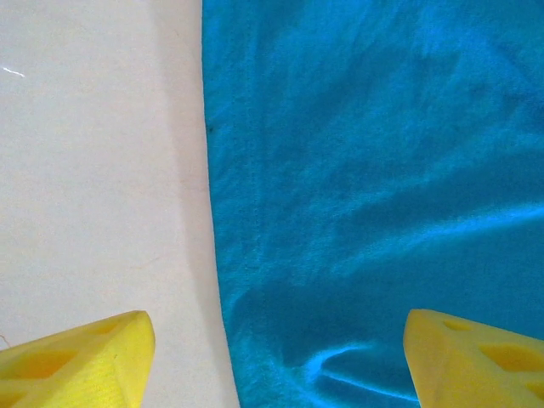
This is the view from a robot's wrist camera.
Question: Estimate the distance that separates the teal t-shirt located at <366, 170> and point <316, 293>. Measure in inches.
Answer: Approximately 2.2in

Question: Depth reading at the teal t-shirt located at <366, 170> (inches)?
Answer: Approximately 5.2in

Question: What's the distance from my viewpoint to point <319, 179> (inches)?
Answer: Approximately 5.4in

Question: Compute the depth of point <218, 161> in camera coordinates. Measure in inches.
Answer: Approximately 5.6in

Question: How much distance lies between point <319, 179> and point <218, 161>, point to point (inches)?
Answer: Approximately 1.7in

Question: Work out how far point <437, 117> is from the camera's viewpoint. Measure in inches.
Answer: Approximately 4.9in

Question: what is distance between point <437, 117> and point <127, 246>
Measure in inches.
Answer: Approximately 5.7in

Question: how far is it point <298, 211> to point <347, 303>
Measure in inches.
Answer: Approximately 1.7in

